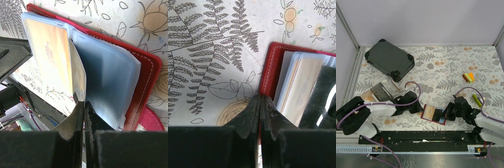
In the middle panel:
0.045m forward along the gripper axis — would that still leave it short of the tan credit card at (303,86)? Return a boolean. false
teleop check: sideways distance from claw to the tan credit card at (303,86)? Approximately 4.1cm to the right.
